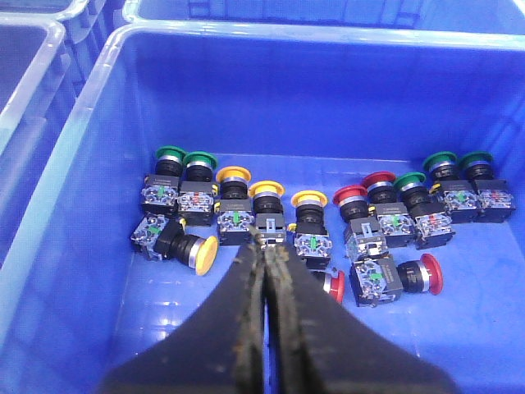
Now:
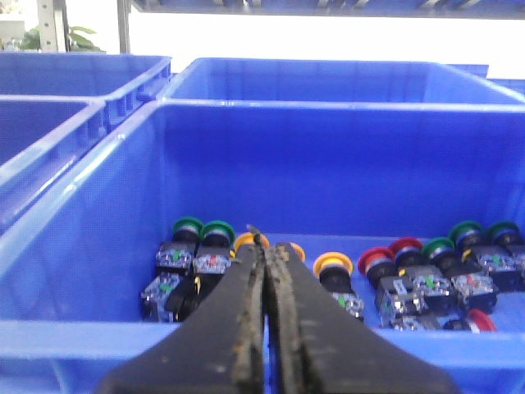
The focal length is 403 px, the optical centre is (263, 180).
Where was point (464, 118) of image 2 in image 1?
[464, 54]
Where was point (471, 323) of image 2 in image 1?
[421, 266]
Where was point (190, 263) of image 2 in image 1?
[175, 201]
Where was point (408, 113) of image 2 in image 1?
[406, 48]
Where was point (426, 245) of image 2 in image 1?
[399, 178]
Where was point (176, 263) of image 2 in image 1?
[161, 201]
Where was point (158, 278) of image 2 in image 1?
[145, 219]
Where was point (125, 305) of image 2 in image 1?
[117, 256]
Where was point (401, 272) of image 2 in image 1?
[371, 209]
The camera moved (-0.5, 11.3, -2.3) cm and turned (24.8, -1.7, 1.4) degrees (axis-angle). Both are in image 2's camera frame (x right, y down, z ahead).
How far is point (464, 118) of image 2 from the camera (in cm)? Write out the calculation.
Same point in image 1: (464, 54)
Lens distortion: small
Without the rotation = (464, 54) rotated by (-24.8, 1.7, -1.4) degrees = (470, 227)
Parallax in y = 227 - 118 = 109 px
Pixels from centre = 227 - 180 = 47 px
Depth = (focal length * move down - pixels from centre * move ahead) / parallax = (403 * 11.3 - 47 * (-2.3)) / 109 = (4553.9 - (-108.1)) / 109 = 4662 / 109 = 42.8 cm
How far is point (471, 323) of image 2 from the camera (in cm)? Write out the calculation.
Same point in image 1: (421, 266)
Lens distortion: small
Without the rotation = (421, 266) rotated by (-24.8, 1.7, -1.4) degrees = (477, 479)
Parallax in y = 479 - 323 = 156 px
Pixels from centre = 479 - 180 = 299 px
Depth = (focal length * move down - pixels from centre * move ahead) / parallax = (403 * 11.3 - 299 * (-2.3)) / 156 = (4553.9 - (-687.7)) / 156 = 5241.6 / 156 = 33.6 cm
